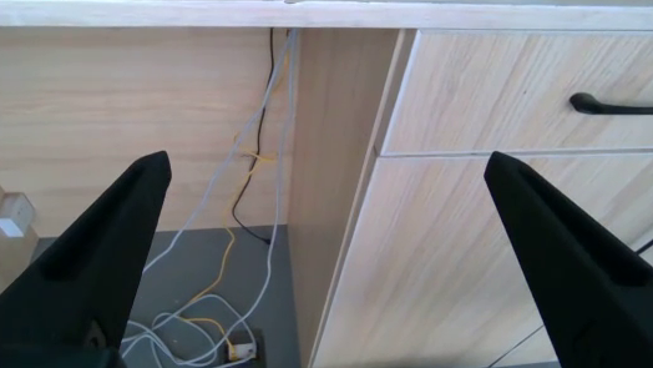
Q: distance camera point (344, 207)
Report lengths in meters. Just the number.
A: 0.487
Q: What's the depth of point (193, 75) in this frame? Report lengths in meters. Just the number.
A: 0.826
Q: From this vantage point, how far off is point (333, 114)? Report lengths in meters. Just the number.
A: 0.518
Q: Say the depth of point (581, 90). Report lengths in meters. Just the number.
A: 0.356
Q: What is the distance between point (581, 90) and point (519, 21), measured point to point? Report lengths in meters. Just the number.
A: 0.111
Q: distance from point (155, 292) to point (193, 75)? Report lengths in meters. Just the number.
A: 0.609
